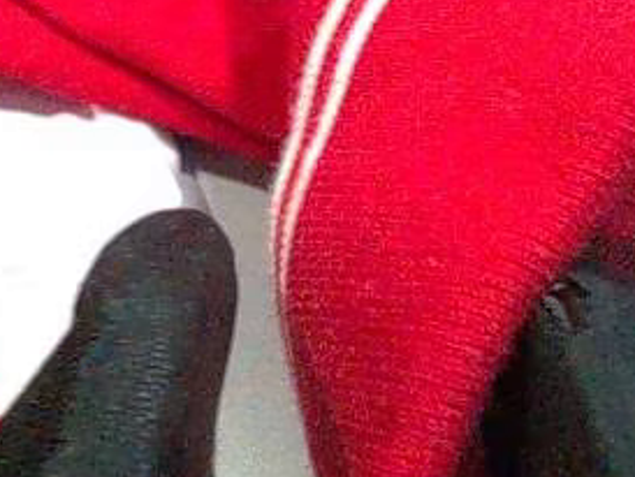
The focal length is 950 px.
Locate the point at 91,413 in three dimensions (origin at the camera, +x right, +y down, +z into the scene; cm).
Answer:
(-1.6, 1.3, 6.7)

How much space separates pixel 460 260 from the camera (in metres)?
0.077

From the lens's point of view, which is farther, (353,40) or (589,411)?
(353,40)

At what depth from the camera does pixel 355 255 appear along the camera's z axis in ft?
0.279

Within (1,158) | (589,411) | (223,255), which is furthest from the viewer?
(1,158)

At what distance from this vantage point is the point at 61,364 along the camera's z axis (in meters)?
0.075

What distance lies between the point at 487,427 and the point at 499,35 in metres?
0.036

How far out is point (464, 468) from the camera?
0.271 ft

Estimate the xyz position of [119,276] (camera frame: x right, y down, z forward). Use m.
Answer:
(-0.018, 0.004, 0.086)

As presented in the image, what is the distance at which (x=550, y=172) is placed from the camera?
0.078 m

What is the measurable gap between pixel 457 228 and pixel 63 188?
91mm

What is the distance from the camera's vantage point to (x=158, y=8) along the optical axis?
164mm

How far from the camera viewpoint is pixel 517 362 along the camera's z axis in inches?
3.06

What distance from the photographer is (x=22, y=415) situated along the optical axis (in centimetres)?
7.0

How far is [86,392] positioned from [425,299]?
1.10 inches

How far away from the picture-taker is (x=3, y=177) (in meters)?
0.154

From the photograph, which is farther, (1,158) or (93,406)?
(1,158)

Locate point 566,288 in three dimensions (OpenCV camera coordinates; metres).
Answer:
(0.020, 0.004, 0.079)

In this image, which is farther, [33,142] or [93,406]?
[33,142]

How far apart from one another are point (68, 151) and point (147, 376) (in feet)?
0.315

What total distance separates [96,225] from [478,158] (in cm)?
8.1

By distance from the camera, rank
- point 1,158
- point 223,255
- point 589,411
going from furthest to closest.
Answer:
point 1,158
point 223,255
point 589,411
